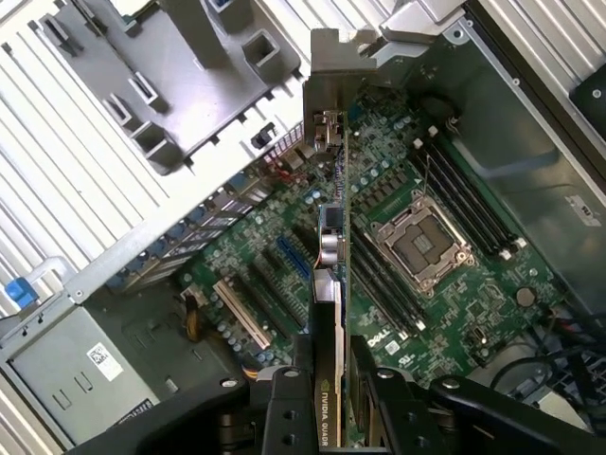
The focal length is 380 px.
<question>Is the processor socket too wide to fit in a gripper that opens to 4 inches?</question>
<answer>No.</answer>
<question>The location of the processor socket at 419,241: how do I move the motherboard at 449,283 there, using the camera's left/right, up/down and forward/back?</question>
<answer>Left by 1.3 inches, then up by 1.8 inches, then back by 0.0 inches.</answer>
